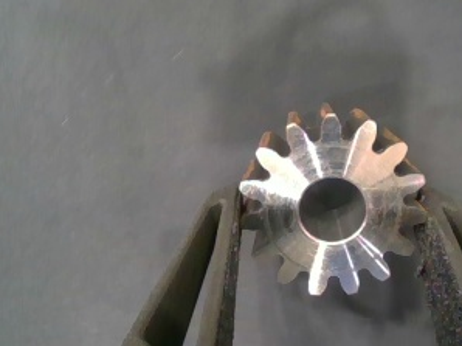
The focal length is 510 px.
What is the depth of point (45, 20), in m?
0.14
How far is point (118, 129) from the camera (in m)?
0.15
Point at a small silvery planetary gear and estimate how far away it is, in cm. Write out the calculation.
Pixel: (349, 231)
Edges: (261, 229), (395, 172)
Span in the image = sqrt((395 - 261)^2 + (229 - 172)^2) = 146 px
True span ≈ 3.5 cm
Depth = focal length * true span / span in the image = 510 * 3.5 / 146 = 12.2 cm
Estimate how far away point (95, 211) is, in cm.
16.0
